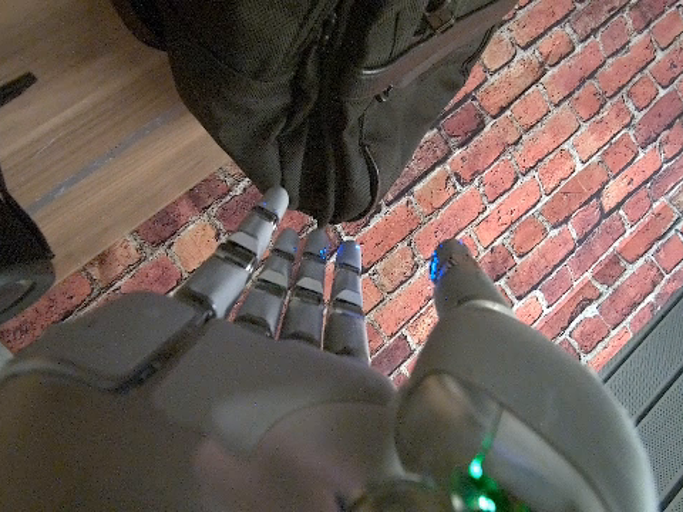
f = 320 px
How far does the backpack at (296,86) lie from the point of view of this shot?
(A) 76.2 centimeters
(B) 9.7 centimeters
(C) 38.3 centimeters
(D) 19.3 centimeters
(D) 19.3 centimeters
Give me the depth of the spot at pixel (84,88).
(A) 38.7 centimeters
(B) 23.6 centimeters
(B) 23.6 centimeters
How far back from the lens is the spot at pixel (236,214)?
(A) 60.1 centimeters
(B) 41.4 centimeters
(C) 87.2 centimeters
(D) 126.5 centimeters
(A) 60.1 centimeters
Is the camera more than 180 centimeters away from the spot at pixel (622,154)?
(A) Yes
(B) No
(B) No
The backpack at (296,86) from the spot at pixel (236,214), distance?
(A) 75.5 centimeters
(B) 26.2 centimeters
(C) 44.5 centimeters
(C) 44.5 centimeters
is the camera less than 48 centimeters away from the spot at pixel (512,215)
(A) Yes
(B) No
(B) No
